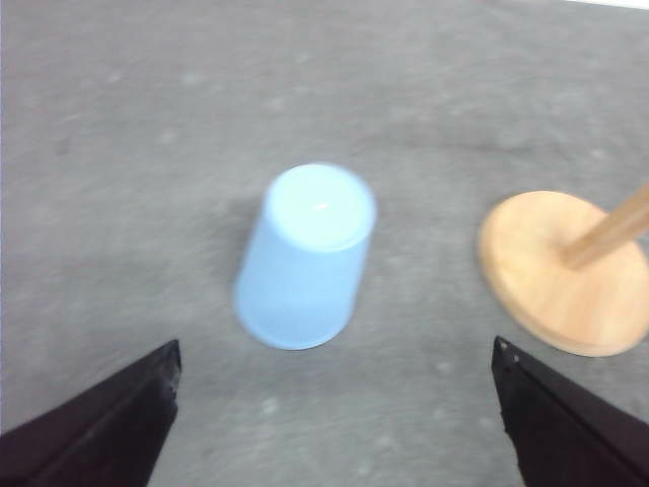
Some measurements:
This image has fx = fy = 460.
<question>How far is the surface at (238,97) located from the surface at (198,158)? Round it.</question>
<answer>0.08 m.</answer>
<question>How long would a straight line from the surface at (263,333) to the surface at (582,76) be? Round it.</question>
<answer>0.50 m.</answer>
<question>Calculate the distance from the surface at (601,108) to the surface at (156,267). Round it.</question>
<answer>0.51 m.</answer>
